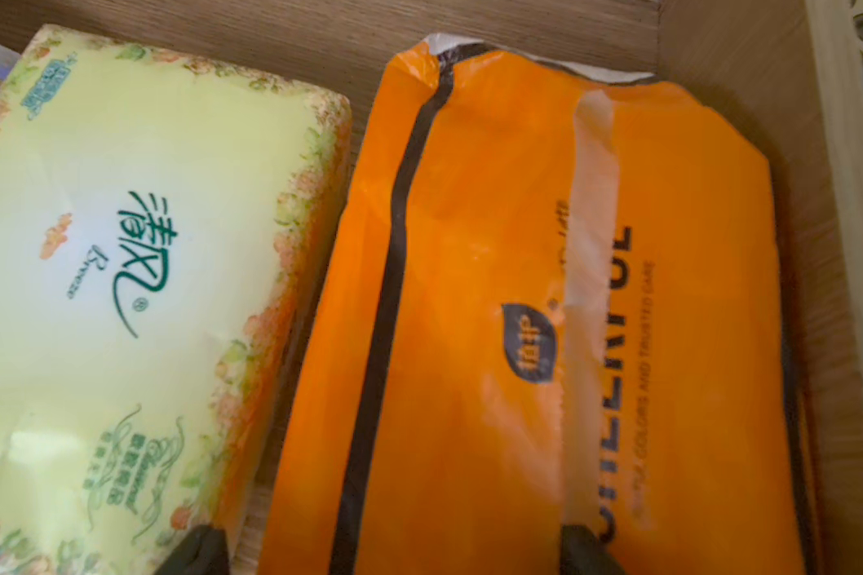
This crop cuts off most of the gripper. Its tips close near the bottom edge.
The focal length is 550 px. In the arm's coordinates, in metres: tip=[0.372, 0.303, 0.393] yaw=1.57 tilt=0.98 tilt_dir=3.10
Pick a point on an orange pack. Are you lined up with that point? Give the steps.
Orange pack: at (551, 296)
Spot straight below the gripper: (384, 553)
Gap right in the image ≈ 0.031 m
Gap up in the image ≈ 0.041 m
Image right, in the arm's axes = (cos(yaw), sin(yaw)) = (cos(1.57), sin(1.57)) = (0.001, 1.000)
Image up, in the arm's axes = (-sin(yaw), cos(yaw)) = (-1.000, 0.001)
Move = gap right × image right + gap up × image up = 0.031 × (0.001, 1.000) + 0.041 × (-1.000, 0.001) = (-0.041, 0.031) m
Goal = tip + move = (0.372, 0.303) + (-0.041, 0.031) = (0.331, 0.334) m
Length of the move = √((-0.041)² + 0.031²) = 0.051 m
Lined up (within 0.02 m)? 0.051 ≥ 0.02, so no
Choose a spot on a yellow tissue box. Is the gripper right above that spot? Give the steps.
Yellow tissue box: at (24, 412)
Spot straight below the gripper: (384, 553)
Gap right in the image ≈ -0.070 m
Gap up in the image ≈ 0.022 m
Image right, in the arm's axes = (cos(yaw), sin(yaw)) = (cos(1.57), sin(1.57)) = (0.001, 1.000)
Image up, in the arm's axes = (-sin(yaw), cos(yaw)) = (-1.000, 0.001)
Move = gap right × image right + gap up × image up = -0.070 × (0.001, 1.000) + 0.022 × (-1.000, 0.001) = (-0.022, -0.070) m
Goal = tip + move = (0.372, 0.303) + (-0.022, -0.070) = (0.350, 0.233) m
Length of the move = √((-0.022)² + (-0.070)²) = 0.073 m
Lined up (within 0.02 m)? 0.073 ≥ 0.02, so no
